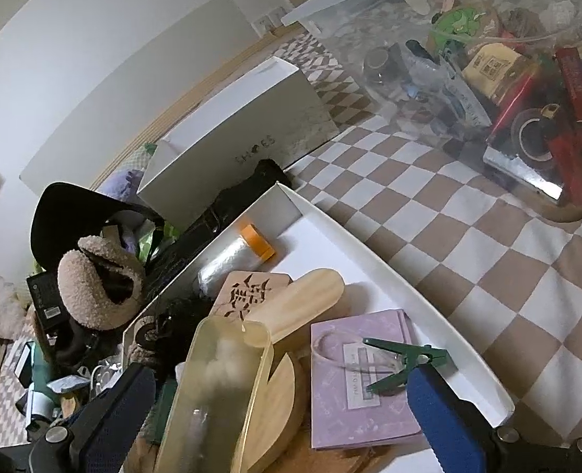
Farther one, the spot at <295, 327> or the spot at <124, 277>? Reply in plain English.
Looking at the spot at <295, 327> and the spot at <124, 277>, the one further back is the spot at <124, 277>.
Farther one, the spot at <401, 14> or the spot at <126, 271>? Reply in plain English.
Looking at the spot at <401, 14> and the spot at <126, 271>, the one further back is the spot at <126, 271>.
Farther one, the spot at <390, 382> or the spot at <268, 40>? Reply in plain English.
Looking at the spot at <390, 382> and the spot at <268, 40>, the one further back is the spot at <268, 40>.
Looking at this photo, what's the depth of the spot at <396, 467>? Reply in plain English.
The camera is separated from the spot at <396, 467> by 5.7 in.
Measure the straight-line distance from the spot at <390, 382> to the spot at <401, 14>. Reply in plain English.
Taking depth into account, the spot at <390, 382> and the spot at <401, 14> are 9.3 in apart.
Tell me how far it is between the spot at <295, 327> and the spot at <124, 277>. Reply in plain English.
As the crow flies, the spot at <295, 327> to the spot at <124, 277> is 14.0 in.
